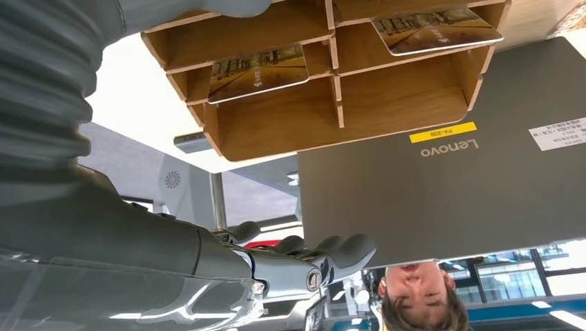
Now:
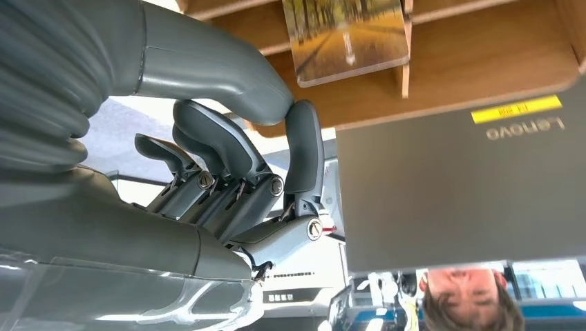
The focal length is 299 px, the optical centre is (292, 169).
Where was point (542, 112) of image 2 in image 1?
[462, 133]
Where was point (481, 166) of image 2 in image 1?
[417, 180]
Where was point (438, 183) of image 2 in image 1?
[383, 195]
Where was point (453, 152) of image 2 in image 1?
[395, 168]
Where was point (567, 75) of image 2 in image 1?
[461, 113]
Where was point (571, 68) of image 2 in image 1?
[463, 108]
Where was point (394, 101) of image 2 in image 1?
[336, 130]
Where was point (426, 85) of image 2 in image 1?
[358, 118]
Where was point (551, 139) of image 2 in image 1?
[469, 157]
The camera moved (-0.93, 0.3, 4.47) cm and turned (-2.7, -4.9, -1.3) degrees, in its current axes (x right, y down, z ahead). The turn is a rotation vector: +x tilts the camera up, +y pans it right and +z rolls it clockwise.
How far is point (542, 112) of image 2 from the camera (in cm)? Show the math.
In image 1: (462, 133)
Lens distortion: small
Corrected for the turn = (462, 133) rotated by (2.7, 4.9, 1.3) degrees = (500, 121)
Shift in x = 500 − 542 = -42 px
Pixels from centre = 500 − 292 = 208 px
Depth = (focal length × move right − pixels from centre × move ahead) ÷ shift = (299 × (-0.93) − 208 × 4.47) ÷ (-42) = (-278.07 − 929.76) ÷ (-42) = -1207.83 ÷ (-42) = 28.8 cm
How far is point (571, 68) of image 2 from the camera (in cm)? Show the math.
In image 1: (463, 108)
Lens distortion: small
Corrected for the turn = (463, 108) rotated by (2.7, 4.9, 1.3) degrees = (503, 94)
Shift in x = 503 − 571 = -68 px
Pixels from centre = 503 − 292 = 211 px
Depth = (focal length × move right − pixels from centre × move ahead) ÷ shift = (299 × (-0.93) − 211 × 4.47) ÷ (-68) = (-278.07 − 943.17) ÷ (-68) = -1221.24 ÷ (-68) = 18.0 cm
